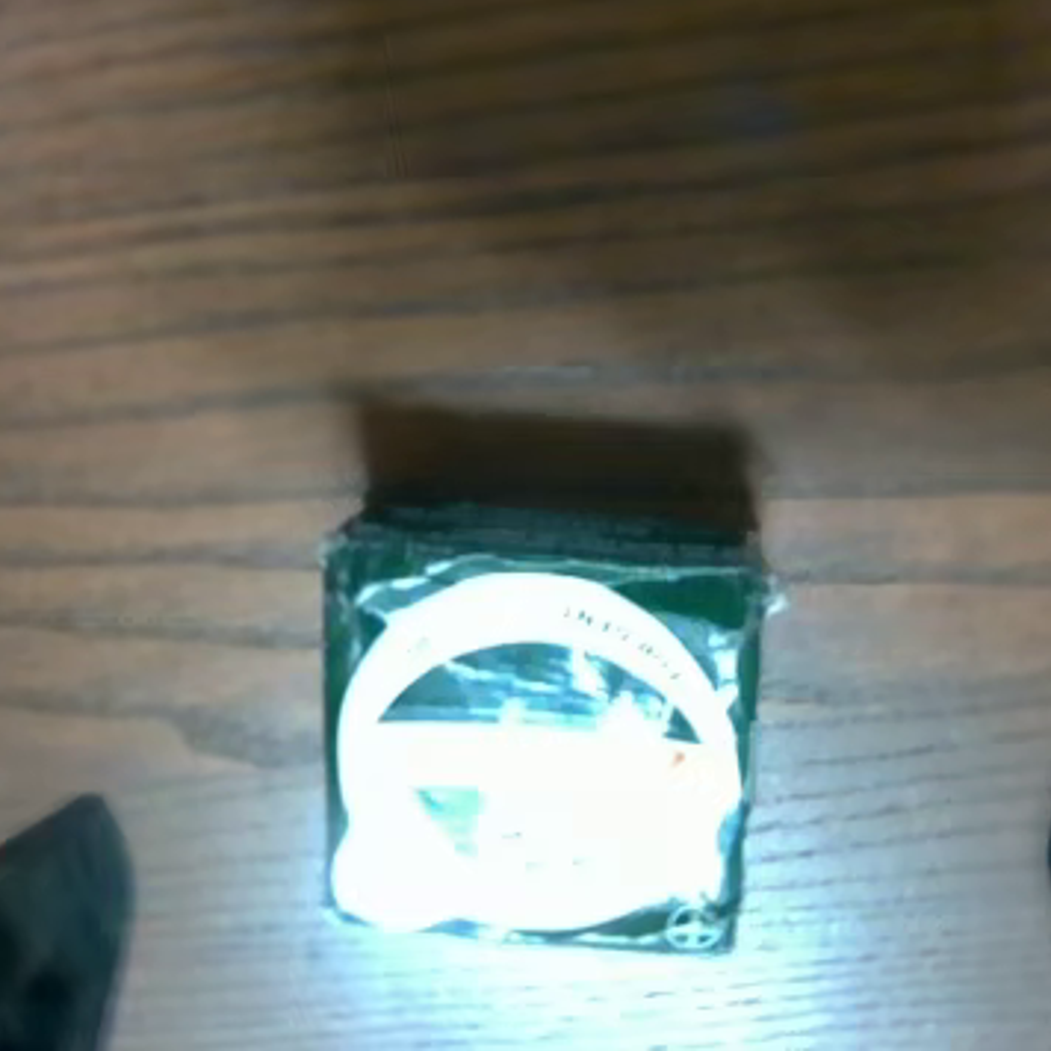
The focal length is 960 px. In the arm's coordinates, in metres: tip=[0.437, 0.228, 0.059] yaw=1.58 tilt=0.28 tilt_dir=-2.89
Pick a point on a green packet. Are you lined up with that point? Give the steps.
Green packet: at (535, 633)
Where the gripper would land: (583, 722)
Error right in the image ≈ -0.007 m
Error up in the image ≈ 0.013 m
Image right, in the arm's axes = (cos(yaw), sin(yaw)) = (cos(1.58), sin(1.58)) = (-0.009, 1.000)
Image up, in the arm's axes = (-sin(yaw), cos(yaw)) = (-1.000, -0.009)
Move = error right * image right + error up * image up = -0.007 * (-0.009, 1.000) + 0.013 * (-1.000, -0.009) = (-0.013, -0.007) m
New position = tip + move = (0.437, 0.228) + (-0.013, -0.007) = (0.424, 0.221) m
Distance to move = sqrt((-0.013)^2 + (-0.007)^2) = 0.015 m
Lined up (within 0.02 m)? 0.015 < 0.02, so yes
